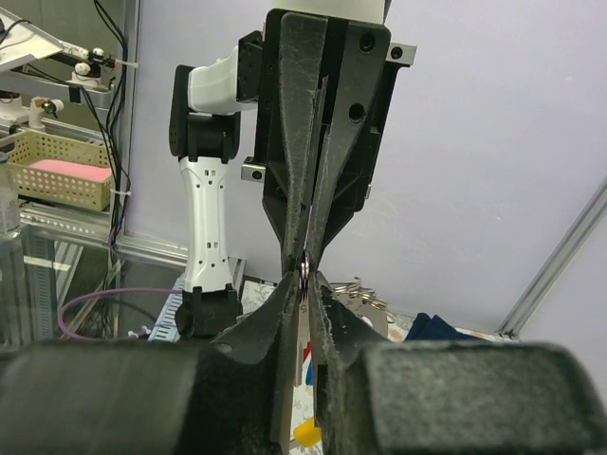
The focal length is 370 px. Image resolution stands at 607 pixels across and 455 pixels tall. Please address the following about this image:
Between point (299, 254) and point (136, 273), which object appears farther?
point (136, 273)

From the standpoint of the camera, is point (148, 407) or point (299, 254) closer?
point (148, 407)

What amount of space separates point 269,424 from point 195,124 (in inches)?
20.23

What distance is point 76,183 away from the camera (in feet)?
2.829

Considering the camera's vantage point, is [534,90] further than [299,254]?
Yes

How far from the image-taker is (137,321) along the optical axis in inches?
26.04

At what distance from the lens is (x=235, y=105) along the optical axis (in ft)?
1.444

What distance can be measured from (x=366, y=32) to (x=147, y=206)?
2.486 feet

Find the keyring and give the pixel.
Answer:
[303, 268]

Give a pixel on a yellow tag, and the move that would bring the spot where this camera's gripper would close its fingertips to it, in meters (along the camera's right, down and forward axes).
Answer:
(305, 433), offset (-0.001, 0.280, 0.395)

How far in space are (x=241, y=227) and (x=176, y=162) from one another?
199 mm

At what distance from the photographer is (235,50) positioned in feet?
1.183

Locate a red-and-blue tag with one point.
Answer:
(305, 352)

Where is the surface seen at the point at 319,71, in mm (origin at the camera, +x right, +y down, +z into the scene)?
(6, -77, 177)

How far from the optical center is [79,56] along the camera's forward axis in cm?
155.6

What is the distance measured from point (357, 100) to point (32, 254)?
807 mm

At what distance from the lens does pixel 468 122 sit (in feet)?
2.447

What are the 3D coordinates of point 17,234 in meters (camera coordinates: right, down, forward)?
(-0.583, 0.006, 0.739)

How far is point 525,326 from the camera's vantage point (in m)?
0.962

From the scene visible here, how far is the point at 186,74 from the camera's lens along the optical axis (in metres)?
0.491
